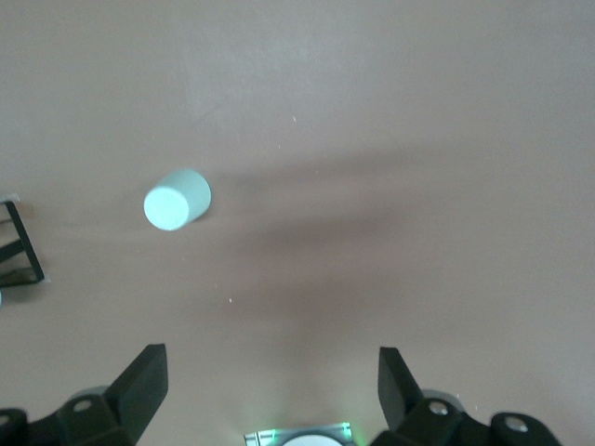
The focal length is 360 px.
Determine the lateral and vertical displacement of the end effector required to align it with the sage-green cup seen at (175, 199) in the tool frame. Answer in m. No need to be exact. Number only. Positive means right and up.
(-0.14, 0.06)
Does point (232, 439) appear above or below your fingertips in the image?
below
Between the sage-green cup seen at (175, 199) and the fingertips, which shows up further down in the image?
the fingertips
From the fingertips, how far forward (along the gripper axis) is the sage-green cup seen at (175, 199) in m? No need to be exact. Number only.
0.29
